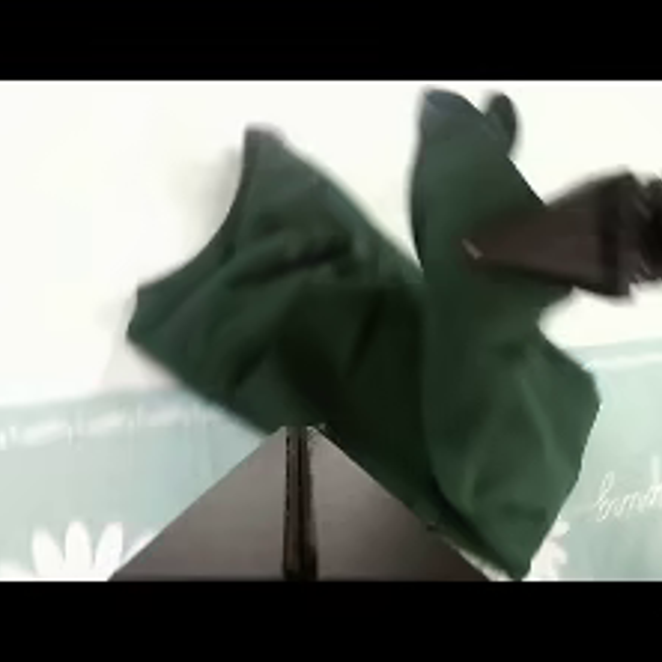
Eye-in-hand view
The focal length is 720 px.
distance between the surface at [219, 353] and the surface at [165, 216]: 9.1 cm.
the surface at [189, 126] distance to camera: 44.7 cm.
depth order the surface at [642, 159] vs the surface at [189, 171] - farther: The surface at [642, 159].
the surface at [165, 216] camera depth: 42.8 cm.
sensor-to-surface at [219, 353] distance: 40.7 cm.
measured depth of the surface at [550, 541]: 53.3 cm.
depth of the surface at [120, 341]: 39.9 cm.
